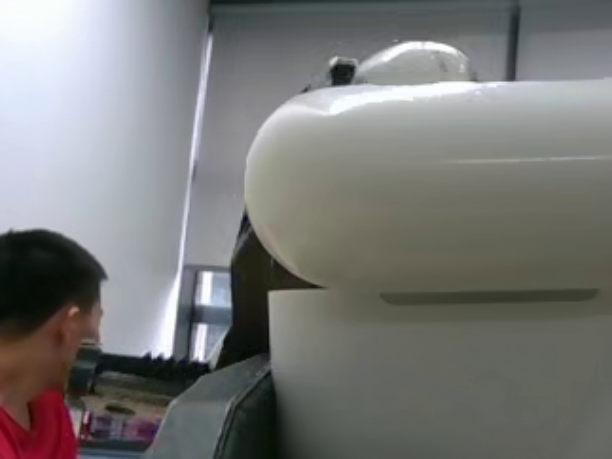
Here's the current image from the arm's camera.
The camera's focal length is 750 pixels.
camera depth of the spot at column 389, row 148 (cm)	8
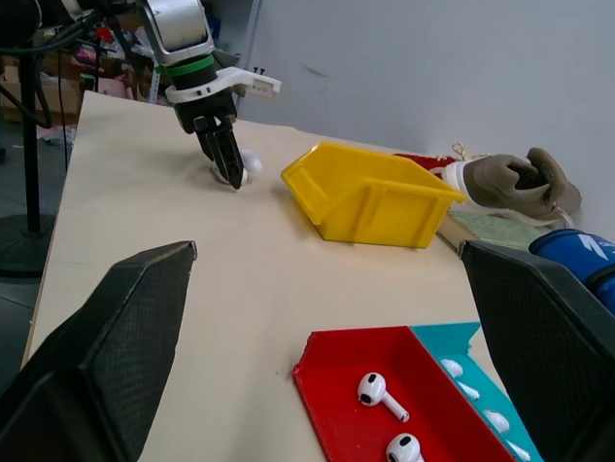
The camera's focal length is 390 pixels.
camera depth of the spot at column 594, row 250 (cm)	39
